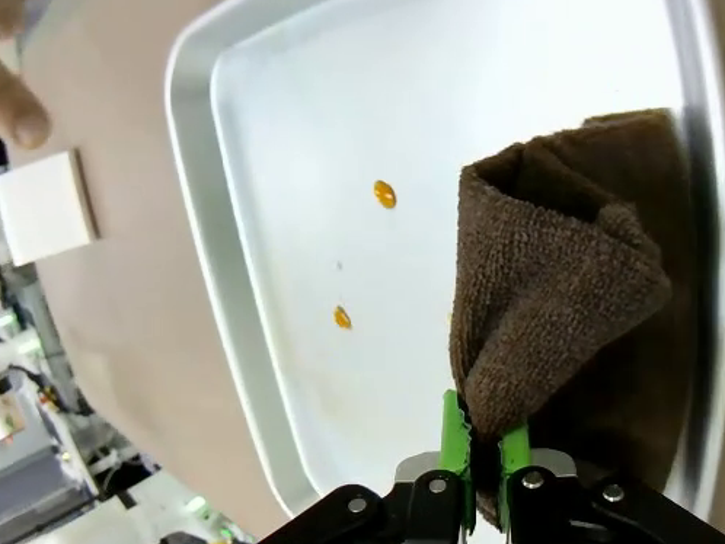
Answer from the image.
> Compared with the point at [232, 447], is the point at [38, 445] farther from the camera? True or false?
true
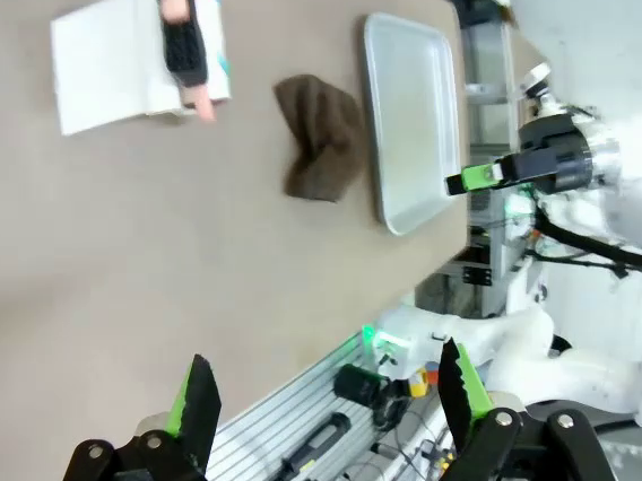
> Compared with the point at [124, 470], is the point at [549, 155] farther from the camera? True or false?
true
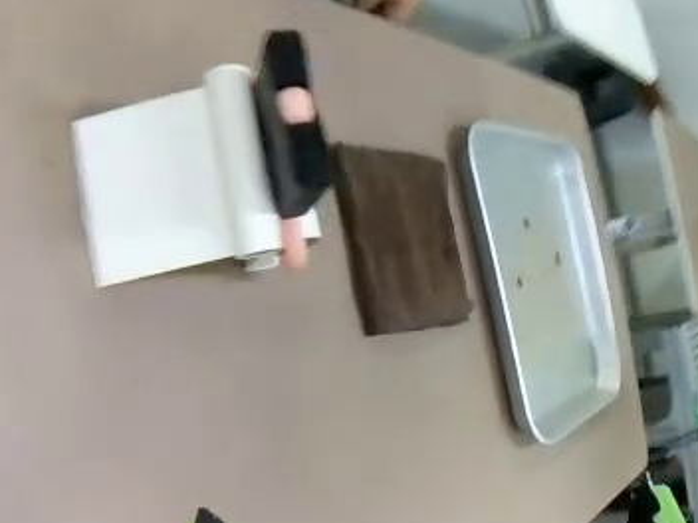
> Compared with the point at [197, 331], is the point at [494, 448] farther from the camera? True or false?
true
